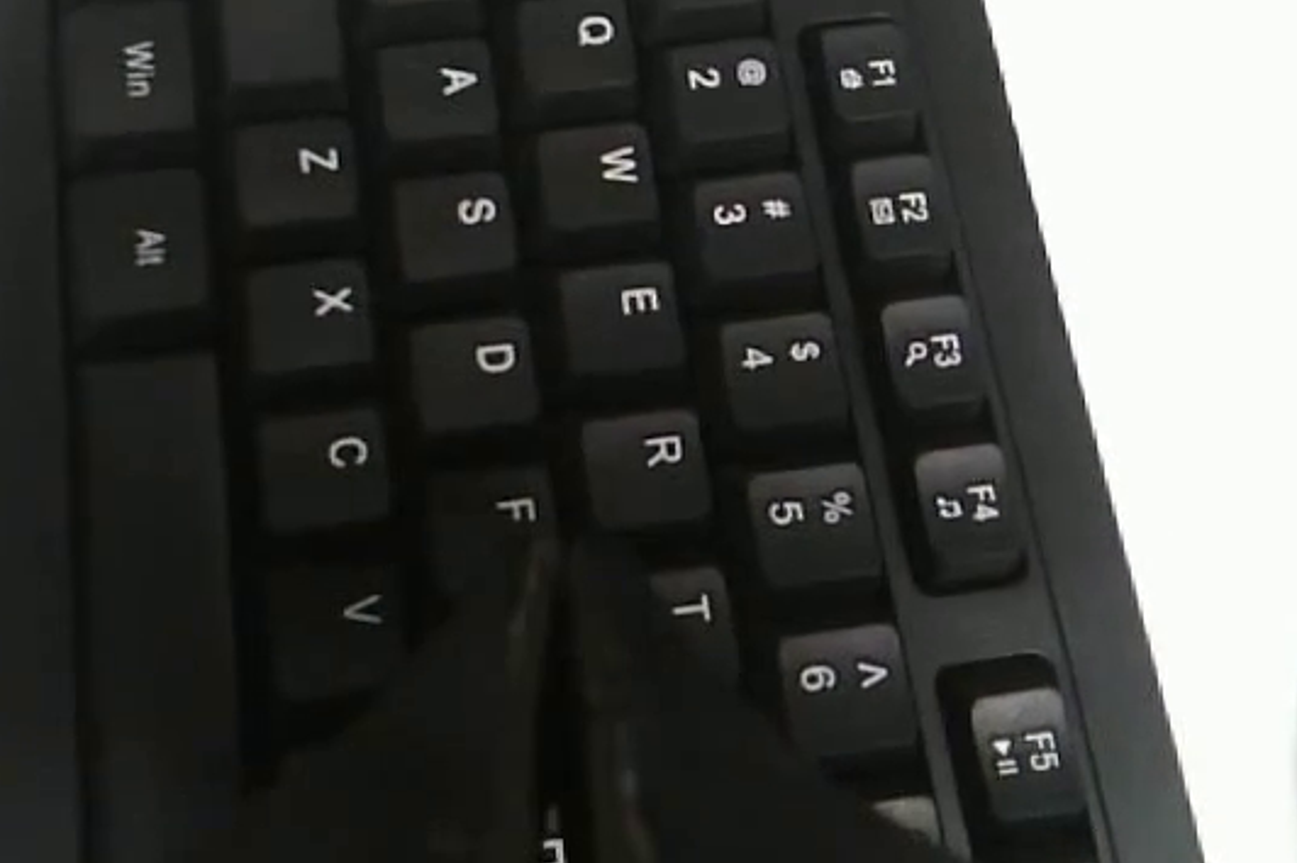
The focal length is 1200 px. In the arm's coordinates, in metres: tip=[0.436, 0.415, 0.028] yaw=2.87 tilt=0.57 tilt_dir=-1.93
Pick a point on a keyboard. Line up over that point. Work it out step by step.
Keyboard: at (535, 174)
Going straight down, the gripper lands at: (543, 680)
Offset right in the picture ≈ -0.003 m
Offset up in the picture ≈ 0.062 m
Picture right, in the arm's axes = (cos(yaw), sin(yaw)) = (cos(2.87), sin(2.87)) = (-0.963, 0.268)
Picture up, in the arm's axes = (-sin(yaw), cos(yaw)) = (-0.268, -0.963)
Move = offset right × picture right + offset up × picture up = -0.003 × (-0.963, 0.268) + 0.062 × (-0.268, -0.963) = (-0.014, -0.061) m
Target = tip + move = (0.436, 0.415) + (-0.014, -0.061) = (0.422, 0.354) m
Distance to move = √((-0.014)² + (-0.061)²) = 0.063 m
Lined up before moving (within 0.02 m)? 0.063 ≥ 0.02, so no
